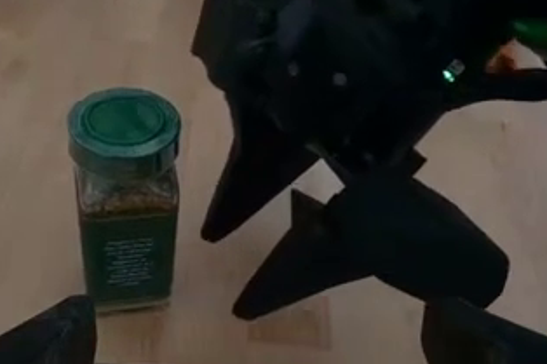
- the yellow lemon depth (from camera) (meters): No yellow lemon visible.
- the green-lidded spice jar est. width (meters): 0.041
